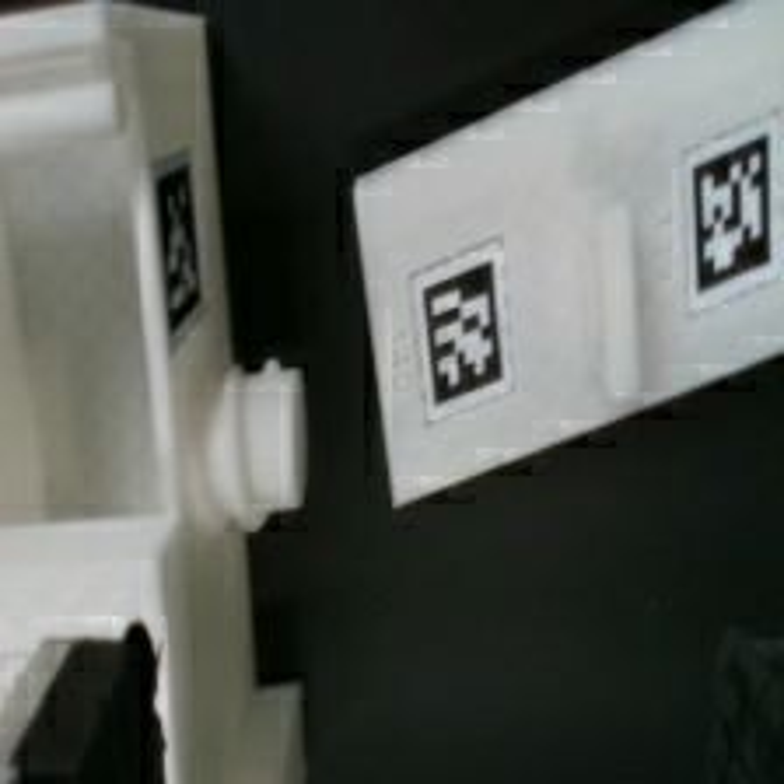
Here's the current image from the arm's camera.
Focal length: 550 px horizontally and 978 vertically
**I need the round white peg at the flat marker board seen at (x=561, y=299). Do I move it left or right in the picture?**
right

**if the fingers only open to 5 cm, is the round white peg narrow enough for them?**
yes

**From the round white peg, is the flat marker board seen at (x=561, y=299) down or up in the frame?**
up

